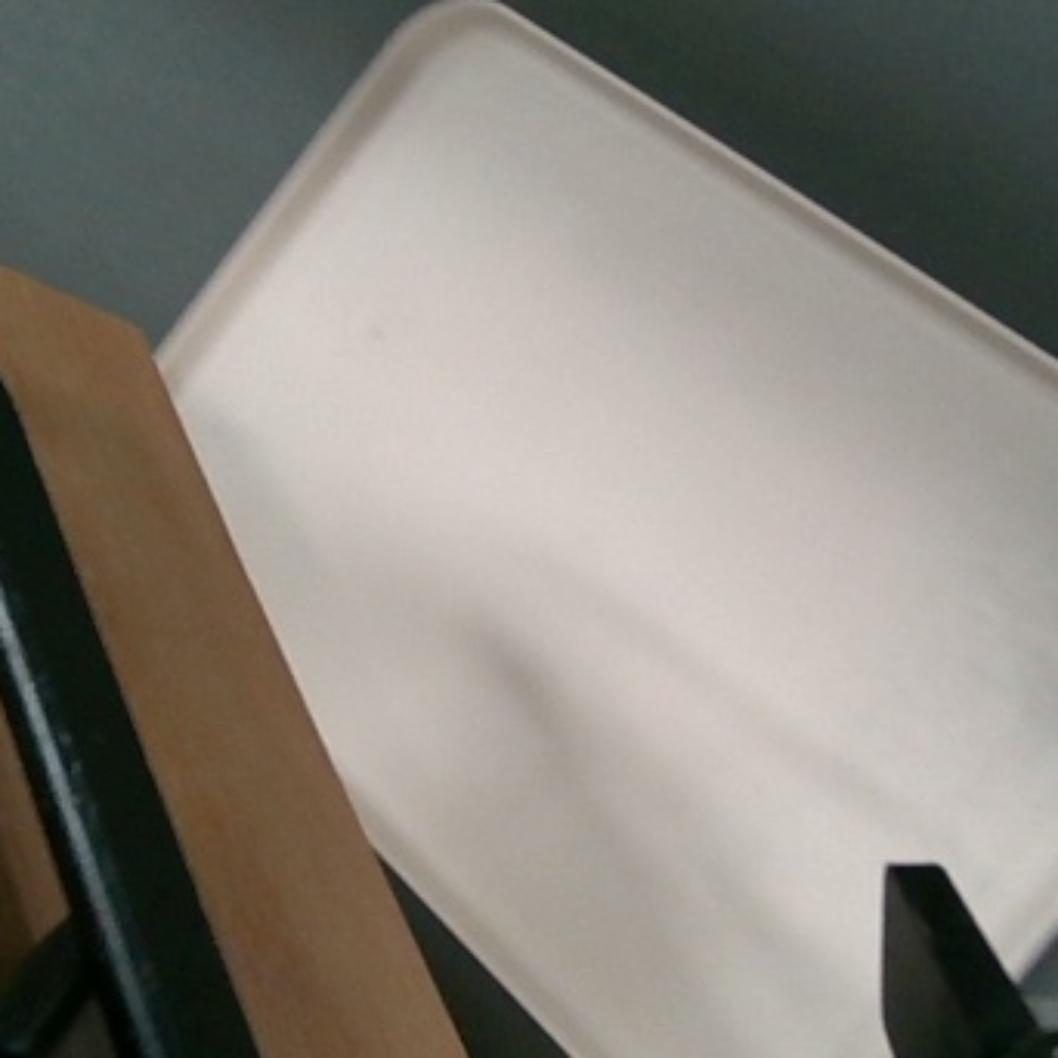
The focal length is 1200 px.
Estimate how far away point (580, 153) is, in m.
0.454
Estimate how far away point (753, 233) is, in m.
0.427
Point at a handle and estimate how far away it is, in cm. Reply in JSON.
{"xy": [54, 725], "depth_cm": 12.9}
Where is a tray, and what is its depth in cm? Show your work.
Position in the image: (762, 632)
Edge pixels: (408, 879), (906, 263)
Size in pixels = sqrt((906 - 408)**2 + (879 - 263)**2) = 792 px
Physical size ~ 27.6 cm
Distance from the camera = focal length * physical size / size in pixels = 1200 * 27.6 / 792 = 41.8 cm
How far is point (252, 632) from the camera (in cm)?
23.7
